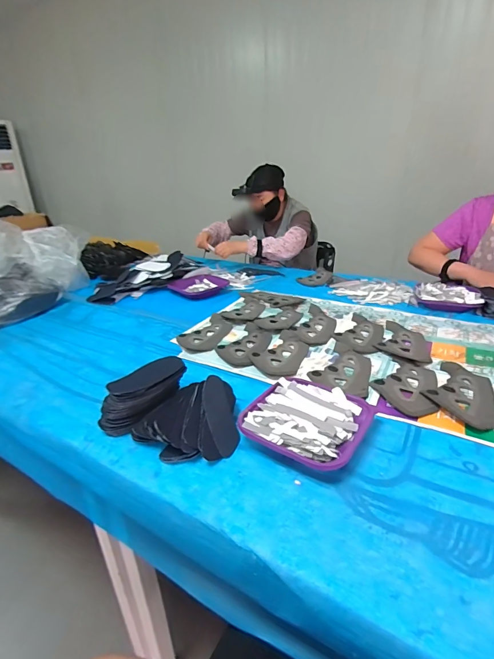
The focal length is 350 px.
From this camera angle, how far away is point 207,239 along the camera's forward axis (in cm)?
168.6

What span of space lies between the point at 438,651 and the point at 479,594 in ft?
0.26

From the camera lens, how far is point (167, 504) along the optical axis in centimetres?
47.5

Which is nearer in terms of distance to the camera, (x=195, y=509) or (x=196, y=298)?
(x=195, y=509)

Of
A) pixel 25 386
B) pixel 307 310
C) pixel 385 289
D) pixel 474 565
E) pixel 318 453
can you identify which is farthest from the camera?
pixel 385 289

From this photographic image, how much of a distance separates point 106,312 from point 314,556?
990 mm

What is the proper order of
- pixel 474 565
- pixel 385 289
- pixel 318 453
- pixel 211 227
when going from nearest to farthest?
pixel 474 565 < pixel 318 453 < pixel 385 289 < pixel 211 227

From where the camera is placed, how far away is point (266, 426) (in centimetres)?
54.9

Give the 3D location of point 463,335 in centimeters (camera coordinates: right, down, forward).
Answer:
(55.7, 1.5, 90.3)

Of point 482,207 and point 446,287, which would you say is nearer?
point 446,287

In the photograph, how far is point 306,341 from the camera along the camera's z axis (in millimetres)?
888

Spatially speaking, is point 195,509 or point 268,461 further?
point 268,461

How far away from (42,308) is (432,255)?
56.59 inches

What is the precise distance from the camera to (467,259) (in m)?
1.35

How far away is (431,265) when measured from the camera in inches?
55.34

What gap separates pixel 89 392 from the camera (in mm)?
716

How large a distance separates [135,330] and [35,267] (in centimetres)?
61.0

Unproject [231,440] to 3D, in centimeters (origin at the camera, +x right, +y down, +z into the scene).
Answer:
(-2.6, 18.0, 57.2)

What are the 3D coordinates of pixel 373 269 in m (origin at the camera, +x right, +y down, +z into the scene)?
(0.853, -0.402, 2.368)

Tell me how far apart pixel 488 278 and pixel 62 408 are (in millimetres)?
1368

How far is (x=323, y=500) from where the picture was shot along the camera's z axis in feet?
1.54

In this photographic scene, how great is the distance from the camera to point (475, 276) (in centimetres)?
125.9

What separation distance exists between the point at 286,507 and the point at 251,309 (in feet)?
2.35
